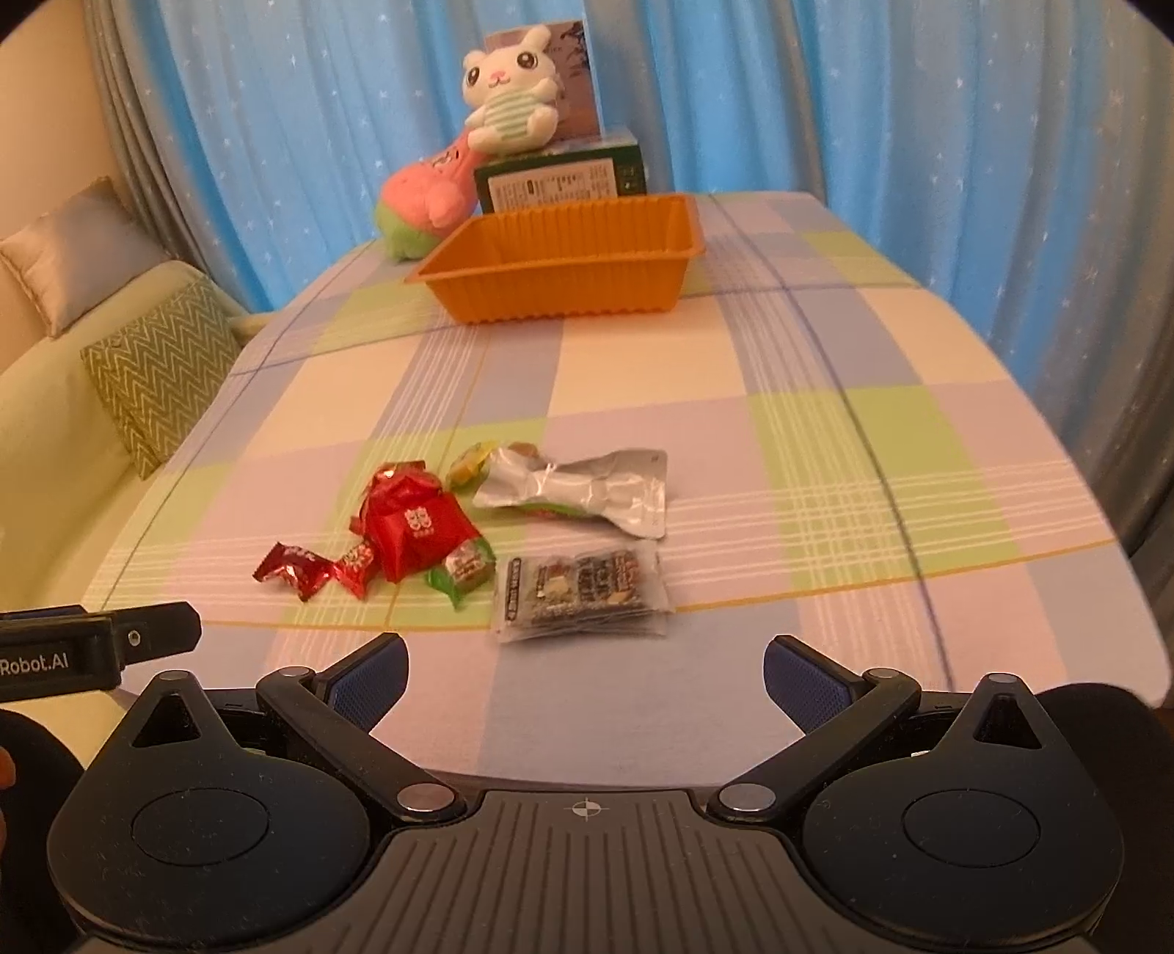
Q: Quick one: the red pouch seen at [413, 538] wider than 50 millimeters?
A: no
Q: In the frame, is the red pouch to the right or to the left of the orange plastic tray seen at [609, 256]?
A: left
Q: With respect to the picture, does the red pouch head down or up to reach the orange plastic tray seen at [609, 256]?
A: up
